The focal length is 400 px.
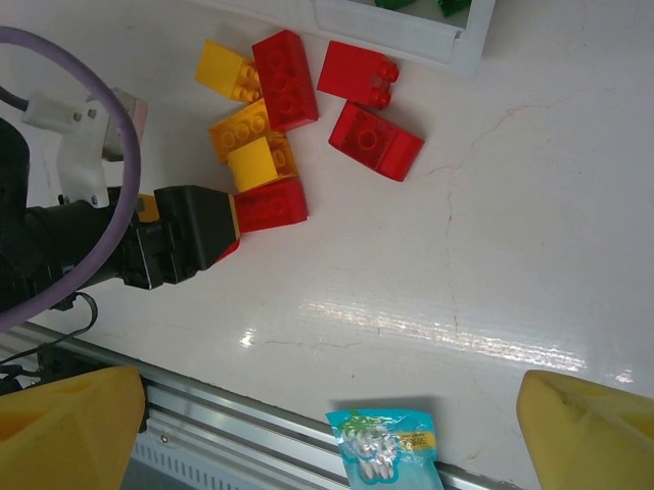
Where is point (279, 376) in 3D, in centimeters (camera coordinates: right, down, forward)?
(-4.2, 12.1, 37.0)

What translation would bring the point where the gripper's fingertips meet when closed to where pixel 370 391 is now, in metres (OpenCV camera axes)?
(0.036, 0.087, 0.236)

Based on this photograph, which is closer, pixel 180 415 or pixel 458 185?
pixel 458 185

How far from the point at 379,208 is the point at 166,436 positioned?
374 mm

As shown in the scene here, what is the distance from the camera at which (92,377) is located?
0.280 feet

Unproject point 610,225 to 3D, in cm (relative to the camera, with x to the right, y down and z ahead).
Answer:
(16.9, -1.2, 23.6)

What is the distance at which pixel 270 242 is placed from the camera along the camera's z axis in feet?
1.136

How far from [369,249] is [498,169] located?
0.346ft

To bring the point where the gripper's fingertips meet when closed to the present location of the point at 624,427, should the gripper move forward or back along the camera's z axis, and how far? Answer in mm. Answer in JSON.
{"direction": "back", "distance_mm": 28}

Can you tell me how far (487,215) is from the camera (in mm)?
265

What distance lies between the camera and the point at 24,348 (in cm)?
56.9

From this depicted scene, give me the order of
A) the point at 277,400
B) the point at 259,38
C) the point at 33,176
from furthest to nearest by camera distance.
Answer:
the point at 33,176, the point at 277,400, the point at 259,38

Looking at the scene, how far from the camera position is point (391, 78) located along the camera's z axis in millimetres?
263

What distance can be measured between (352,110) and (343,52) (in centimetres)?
3.7

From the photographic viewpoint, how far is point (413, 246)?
29.1 cm

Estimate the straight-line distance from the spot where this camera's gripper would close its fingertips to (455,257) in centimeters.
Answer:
20.7

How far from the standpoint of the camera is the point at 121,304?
0.454 m

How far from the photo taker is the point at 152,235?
10.07 inches

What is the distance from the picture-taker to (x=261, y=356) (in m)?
0.375

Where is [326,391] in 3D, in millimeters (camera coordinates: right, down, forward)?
(1, 128, 350)

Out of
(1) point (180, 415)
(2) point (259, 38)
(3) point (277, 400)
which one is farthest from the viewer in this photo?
(1) point (180, 415)

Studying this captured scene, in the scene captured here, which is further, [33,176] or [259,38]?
[33,176]

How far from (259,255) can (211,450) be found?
23.7 cm

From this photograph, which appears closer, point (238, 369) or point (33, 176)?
point (238, 369)

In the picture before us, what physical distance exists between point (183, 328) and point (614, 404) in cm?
40.0

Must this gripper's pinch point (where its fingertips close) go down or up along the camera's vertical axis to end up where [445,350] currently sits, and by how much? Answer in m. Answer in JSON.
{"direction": "down", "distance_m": 0.044}

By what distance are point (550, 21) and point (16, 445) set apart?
0.962 feet
